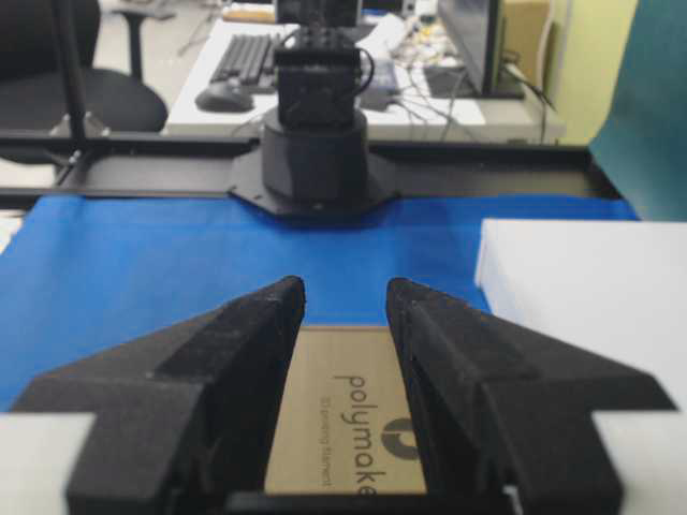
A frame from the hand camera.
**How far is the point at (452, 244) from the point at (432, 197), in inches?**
3.6 inches

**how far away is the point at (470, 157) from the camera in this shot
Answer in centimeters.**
78.2 centimeters

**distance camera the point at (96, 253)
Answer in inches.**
23.6 inches

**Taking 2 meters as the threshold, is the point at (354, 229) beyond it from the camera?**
nope

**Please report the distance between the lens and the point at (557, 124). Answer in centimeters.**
105.7 centimeters

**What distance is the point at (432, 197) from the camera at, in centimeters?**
69.9 centimeters

